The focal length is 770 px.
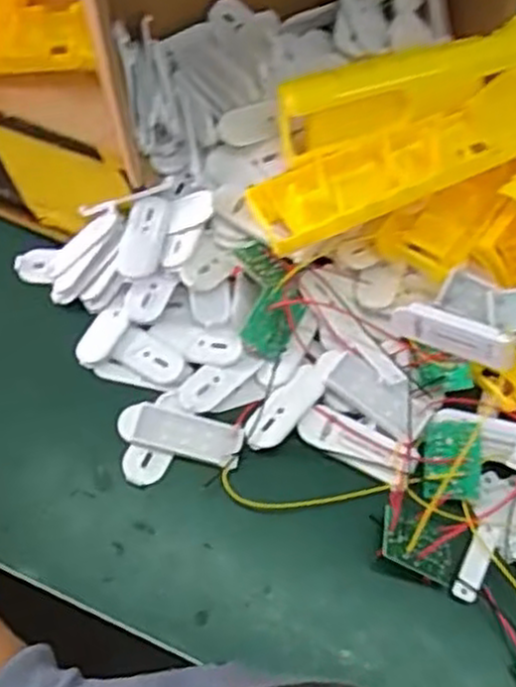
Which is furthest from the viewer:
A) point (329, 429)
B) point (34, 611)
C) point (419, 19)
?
point (419, 19)

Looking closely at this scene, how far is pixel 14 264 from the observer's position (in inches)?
15.93

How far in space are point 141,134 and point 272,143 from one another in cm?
6.6

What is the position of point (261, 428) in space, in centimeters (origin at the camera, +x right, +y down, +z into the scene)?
(0.2, 4.0, 36.1)

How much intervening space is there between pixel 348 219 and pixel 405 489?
12.5 cm

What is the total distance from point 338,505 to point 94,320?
151 millimetres

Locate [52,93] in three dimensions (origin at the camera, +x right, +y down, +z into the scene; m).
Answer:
(-0.117, -0.141, 0.446)

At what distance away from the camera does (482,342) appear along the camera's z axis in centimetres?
33.8

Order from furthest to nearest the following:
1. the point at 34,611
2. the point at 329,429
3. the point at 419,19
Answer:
the point at 419,19 → the point at 329,429 → the point at 34,611

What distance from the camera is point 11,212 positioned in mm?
416

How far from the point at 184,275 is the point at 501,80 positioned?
180mm

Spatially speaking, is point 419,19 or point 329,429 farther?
point 419,19

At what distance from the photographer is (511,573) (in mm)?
333

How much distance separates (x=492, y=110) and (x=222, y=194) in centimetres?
13.8

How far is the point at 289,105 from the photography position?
1.180 feet

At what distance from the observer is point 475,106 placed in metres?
0.379

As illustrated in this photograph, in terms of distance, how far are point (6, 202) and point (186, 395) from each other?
14.8 centimetres

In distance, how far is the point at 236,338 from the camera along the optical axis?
1.238ft

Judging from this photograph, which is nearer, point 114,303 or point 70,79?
point 114,303

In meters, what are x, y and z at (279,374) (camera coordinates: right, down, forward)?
(0.010, 0.015, 0.372)

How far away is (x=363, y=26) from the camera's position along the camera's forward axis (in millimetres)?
406

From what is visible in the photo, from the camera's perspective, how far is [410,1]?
1.333ft
